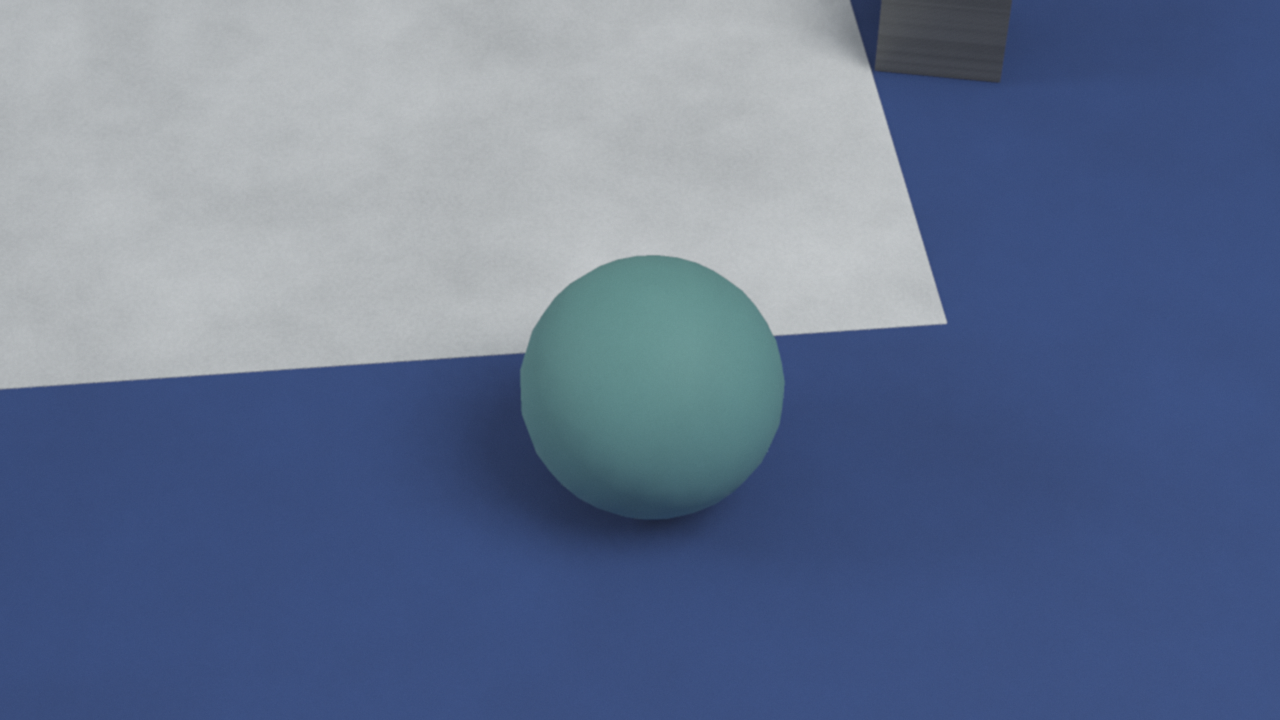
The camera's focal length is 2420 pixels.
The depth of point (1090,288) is 0.588 m.
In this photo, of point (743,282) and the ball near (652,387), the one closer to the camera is the ball near (652,387).
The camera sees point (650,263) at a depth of 0.510 m.
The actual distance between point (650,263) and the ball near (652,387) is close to 0.031 m.
